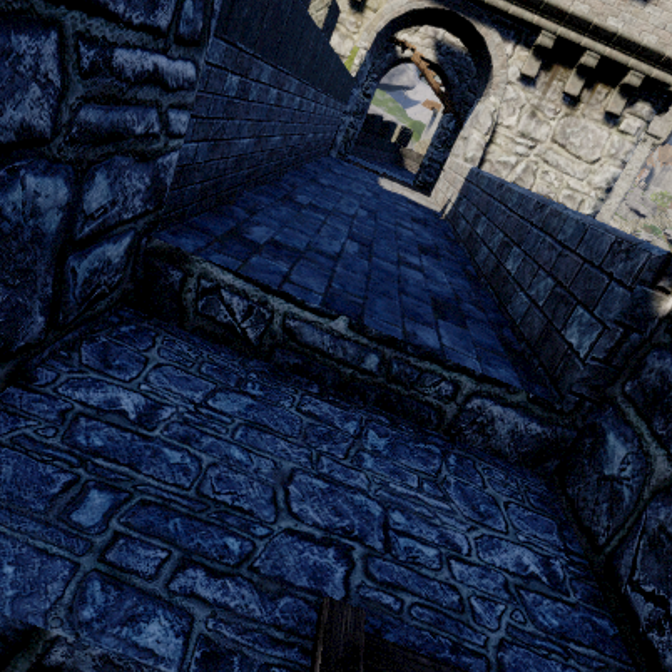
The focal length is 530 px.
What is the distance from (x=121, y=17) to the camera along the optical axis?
1879 mm

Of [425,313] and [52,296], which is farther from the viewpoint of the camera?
[425,313]

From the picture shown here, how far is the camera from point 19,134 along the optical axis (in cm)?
162

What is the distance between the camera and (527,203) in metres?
5.30

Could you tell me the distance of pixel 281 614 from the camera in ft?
5.94

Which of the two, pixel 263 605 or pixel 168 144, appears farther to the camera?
pixel 168 144

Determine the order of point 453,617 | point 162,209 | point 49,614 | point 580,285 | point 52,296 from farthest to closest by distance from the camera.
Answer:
1. point 580,285
2. point 162,209
3. point 52,296
4. point 453,617
5. point 49,614

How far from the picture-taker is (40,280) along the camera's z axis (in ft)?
6.87

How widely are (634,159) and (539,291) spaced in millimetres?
56719

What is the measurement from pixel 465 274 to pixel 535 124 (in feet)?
25.3

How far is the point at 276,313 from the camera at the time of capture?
10.3ft

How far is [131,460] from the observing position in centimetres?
215

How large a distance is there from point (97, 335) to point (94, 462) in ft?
3.14

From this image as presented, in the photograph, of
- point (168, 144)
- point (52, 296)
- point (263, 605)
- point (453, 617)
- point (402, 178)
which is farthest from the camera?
point (402, 178)

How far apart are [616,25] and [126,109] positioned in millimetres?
11707

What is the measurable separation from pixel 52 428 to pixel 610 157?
12806mm

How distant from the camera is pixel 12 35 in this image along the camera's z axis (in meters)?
1.42

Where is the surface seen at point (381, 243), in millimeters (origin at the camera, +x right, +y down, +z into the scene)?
(474, -965, 5503)

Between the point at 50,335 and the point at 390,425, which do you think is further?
the point at 390,425

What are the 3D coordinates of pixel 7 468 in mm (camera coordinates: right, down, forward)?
(-1151, 463, 1889)

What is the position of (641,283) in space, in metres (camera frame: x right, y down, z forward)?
(1.64, -0.29, 2.88)

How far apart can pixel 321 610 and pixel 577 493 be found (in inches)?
72.1

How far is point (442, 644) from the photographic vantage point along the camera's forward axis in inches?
77.0
